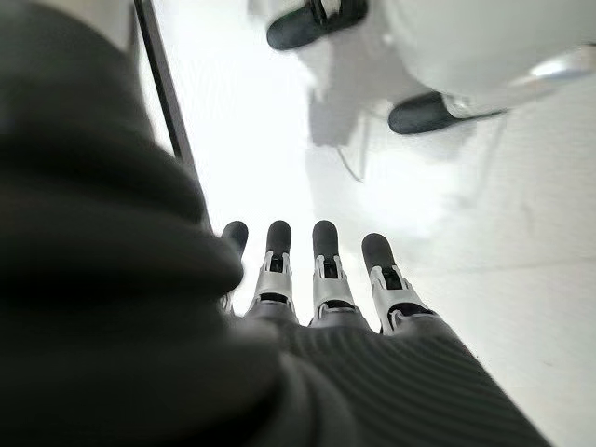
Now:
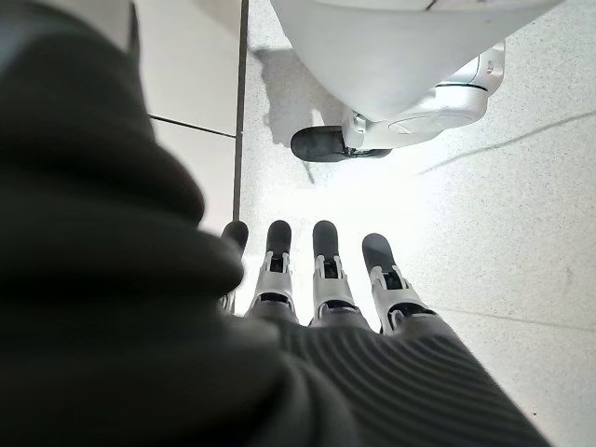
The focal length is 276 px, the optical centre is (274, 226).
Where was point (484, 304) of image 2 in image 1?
[453, 262]
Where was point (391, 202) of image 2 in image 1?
[336, 189]
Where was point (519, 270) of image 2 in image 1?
[474, 220]
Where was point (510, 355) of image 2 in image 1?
[498, 308]
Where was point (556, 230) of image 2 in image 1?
[496, 169]
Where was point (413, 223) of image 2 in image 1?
[361, 202]
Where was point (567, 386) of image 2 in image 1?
[576, 328]
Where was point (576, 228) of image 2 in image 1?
[516, 161]
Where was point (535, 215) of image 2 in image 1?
[469, 161]
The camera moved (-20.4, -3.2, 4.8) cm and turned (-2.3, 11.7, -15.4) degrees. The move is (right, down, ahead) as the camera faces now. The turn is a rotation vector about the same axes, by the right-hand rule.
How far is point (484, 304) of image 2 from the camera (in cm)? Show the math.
In image 1: (453, 262)
Lens distortion: small
With the camera's turn undone = (453, 262) rotated by (2.3, -11.7, 15.4) degrees = (369, 282)
Shift in x = 369 - 484 = -115 px
Pixels from centre = 369 - 274 = 95 px
Depth = (focal length · move right - pixels from centre · move ahead) / shift = (276 · (-20.4) - 95 · 4.8) / (-115) = (-5630.4 - 456) / (-115) = -6086.4 / (-115) = 52.9 cm
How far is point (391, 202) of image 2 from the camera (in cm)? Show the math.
In image 1: (336, 189)
Lens distortion: small
With the camera's turn undone = (336, 189) rotated by (2.3, -11.7, 15.4) degrees = (288, 189)
Shift in x = 288 - 391 = -103 px
Pixels from centre = 288 - 274 = 14 px
Depth = (focal length · move right - pixels from centre · move ahead) / shift = (276 · (-20.4) - 14 · 4.8) / (-103) = (-5630.4 - 67.2) / (-103) = -5697.6 / (-103) = 55.3 cm
